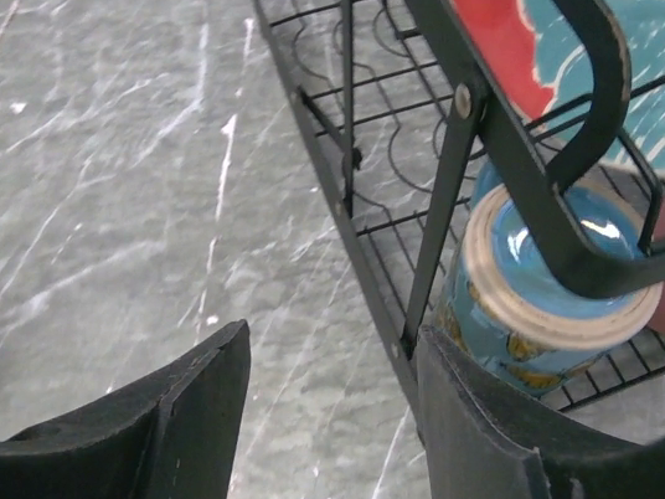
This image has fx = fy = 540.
Which way should I jog the tool to line it up with the dish rack at (x=402, y=113), left or right?
=> right
How much does the wrist need to advance for the fingertips to be even with the dish rack at (x=402, y=113), in millimeters? Leave out the unit.
=> 296
